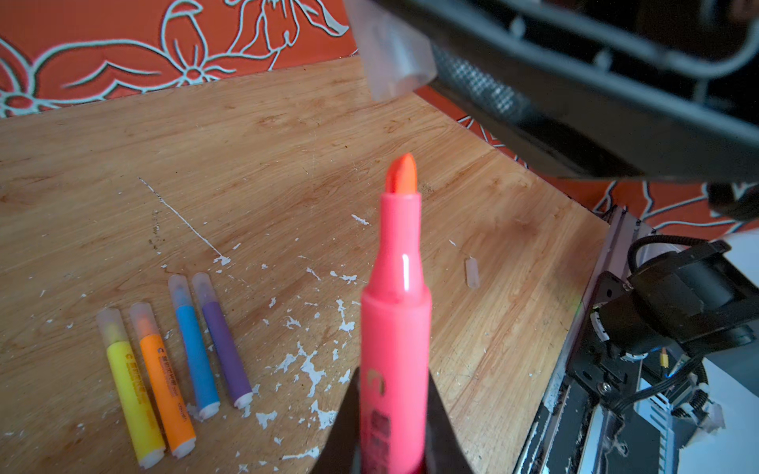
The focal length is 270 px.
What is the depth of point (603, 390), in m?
0.299
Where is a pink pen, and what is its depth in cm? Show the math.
Position in the image: (401, 390)
Endpoints: (361, 313), (430, 314)
Apparent span = √((430 − 361)² + (314 − 313)²) = 69 px
Physical span ≈ 1.4 cm
Depth = focal length × physical span ÷ apparent span = 270 × 1.4 ÷ 69 = 5.5 cm
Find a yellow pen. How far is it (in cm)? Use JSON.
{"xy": [148, 445], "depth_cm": 19.7}
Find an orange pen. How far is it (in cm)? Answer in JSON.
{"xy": [175, 417], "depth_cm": 20.9}
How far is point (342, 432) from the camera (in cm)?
7.0
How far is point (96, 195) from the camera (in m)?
0.322
